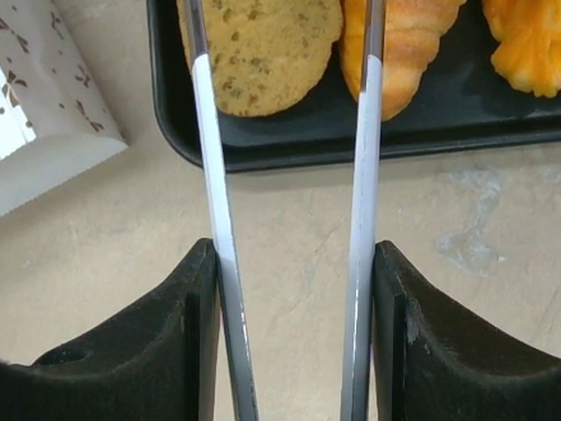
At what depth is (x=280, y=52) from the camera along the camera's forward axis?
0.254 m

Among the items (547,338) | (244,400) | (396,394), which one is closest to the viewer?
(396,394)

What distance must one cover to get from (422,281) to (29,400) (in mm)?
85

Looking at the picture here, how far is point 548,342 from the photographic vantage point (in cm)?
27.7

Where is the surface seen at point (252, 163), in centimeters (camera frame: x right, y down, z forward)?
(-1.3, -2.3, 26.7)

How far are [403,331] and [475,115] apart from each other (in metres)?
0.219

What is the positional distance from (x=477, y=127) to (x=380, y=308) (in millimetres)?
194

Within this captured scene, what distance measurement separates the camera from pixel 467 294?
28.1 centimetres

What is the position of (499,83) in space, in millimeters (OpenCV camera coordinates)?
(114, -66, 280)

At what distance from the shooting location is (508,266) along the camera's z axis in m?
0.279

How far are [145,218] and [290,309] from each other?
0.090 m

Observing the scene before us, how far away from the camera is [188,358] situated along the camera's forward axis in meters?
0.085

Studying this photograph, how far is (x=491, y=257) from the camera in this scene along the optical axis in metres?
0.280

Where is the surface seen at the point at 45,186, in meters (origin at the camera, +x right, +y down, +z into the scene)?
(-0.121, -0.013, 0.288)

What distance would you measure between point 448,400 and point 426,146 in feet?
0.700

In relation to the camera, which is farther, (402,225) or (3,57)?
(402,225)

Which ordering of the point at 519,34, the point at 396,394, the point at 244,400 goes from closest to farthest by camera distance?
the point at 396,394
the point at 244,400
the point at 519,34

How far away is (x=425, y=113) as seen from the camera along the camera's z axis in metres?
0.282

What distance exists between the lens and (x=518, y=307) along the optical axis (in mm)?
278

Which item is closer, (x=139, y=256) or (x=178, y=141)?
(x=178, y=141)

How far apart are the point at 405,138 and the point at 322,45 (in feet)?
0.217

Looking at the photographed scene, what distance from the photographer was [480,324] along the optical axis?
90 mm
